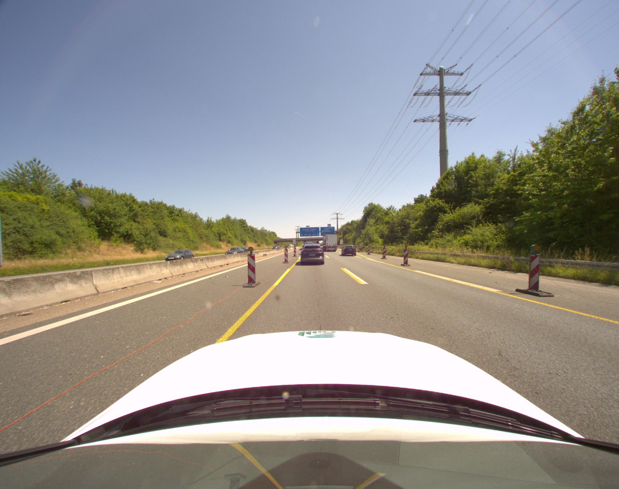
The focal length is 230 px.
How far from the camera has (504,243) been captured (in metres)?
18.0

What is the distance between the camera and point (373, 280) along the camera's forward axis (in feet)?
31.9

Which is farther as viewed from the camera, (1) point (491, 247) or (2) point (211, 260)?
(1) point (491, 247)

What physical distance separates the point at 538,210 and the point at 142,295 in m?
23.0

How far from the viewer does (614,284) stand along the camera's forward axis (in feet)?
27.6

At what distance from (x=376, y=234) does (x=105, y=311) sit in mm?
44451

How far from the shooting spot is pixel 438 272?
1259cm

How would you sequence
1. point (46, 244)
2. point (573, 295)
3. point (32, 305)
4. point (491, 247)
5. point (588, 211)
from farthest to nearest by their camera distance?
point (46, 244) → point (491, 247) → point (588, 211) → point (573, 295) → point (32, 305)

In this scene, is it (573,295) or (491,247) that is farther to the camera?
(491,247)

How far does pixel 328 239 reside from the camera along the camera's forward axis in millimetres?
49931

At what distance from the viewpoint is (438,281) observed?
9.55 metres

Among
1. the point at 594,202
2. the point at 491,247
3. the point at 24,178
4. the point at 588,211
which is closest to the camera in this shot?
the point at 594,202

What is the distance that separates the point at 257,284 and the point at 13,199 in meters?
35.9

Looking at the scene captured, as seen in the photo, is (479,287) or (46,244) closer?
(479,287)

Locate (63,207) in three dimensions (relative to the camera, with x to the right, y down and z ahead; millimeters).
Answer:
(-32954, -4585, 30472)

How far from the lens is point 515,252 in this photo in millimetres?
16461

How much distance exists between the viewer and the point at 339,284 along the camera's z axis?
28.8ft

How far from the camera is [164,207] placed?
6514cm

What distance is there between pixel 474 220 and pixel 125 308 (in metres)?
26.3

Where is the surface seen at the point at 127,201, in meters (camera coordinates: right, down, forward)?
(-32.85, -7.21, 40.84)

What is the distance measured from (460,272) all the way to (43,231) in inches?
1519

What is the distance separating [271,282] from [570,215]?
1859 cm

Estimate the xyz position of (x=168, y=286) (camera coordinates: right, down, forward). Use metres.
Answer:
(-5.51, 1.62, 8.81)
